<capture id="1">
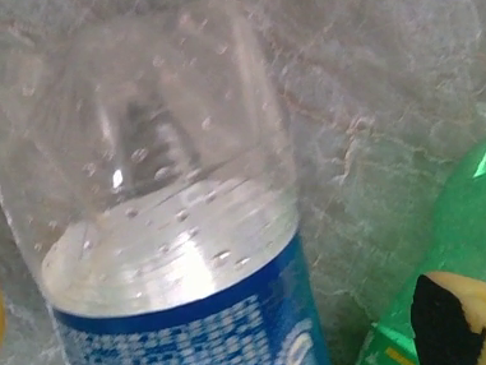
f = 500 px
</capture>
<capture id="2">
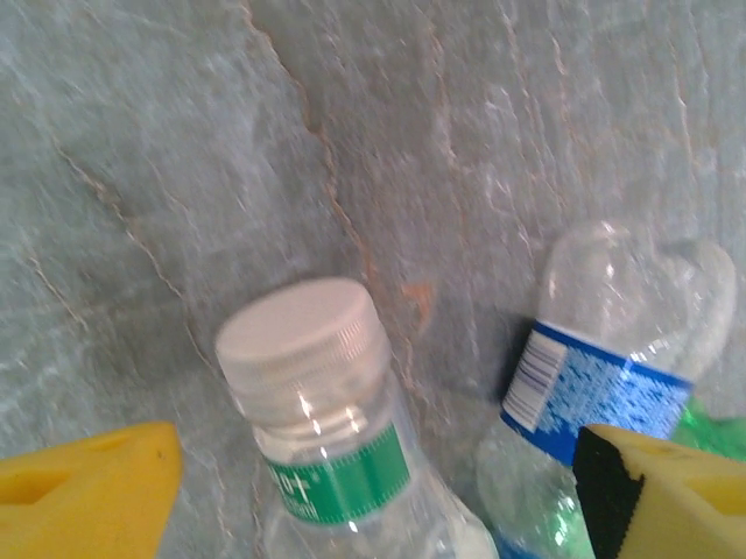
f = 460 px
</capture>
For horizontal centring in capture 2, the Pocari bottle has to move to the left.
